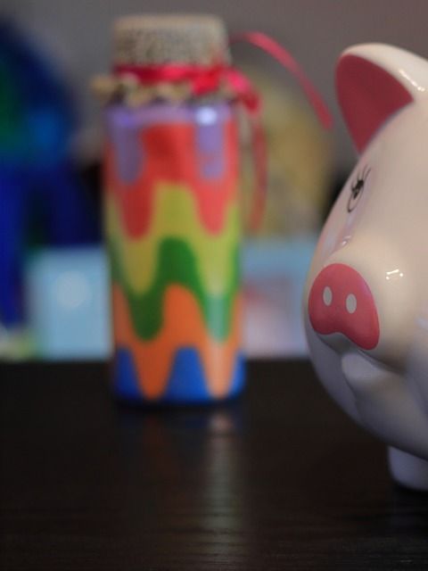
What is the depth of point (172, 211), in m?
0.844
